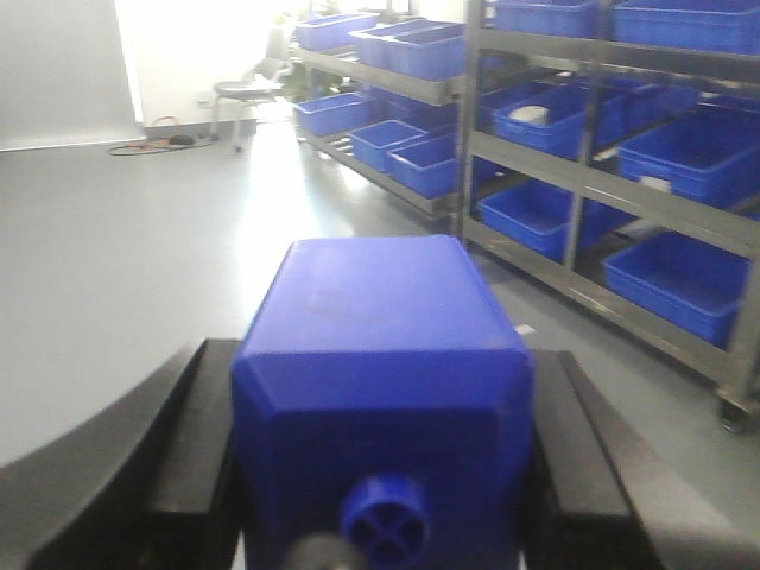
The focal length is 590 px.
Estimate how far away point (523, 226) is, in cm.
225.2
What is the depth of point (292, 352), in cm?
8.3
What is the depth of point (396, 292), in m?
0.106
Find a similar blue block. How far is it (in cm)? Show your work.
Position in the image: (384, 367)
Endpoints: (233, 403), (531, 403)
Span in pixels = 531 - 233 = 298 px
Actual span ≈ 4.1 cm
Depth = focal length * actual span / span in pixels = 590 * 4.1 / 298 = 8.1 cm
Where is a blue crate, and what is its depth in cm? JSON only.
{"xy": [692, 24], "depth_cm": 149.7}
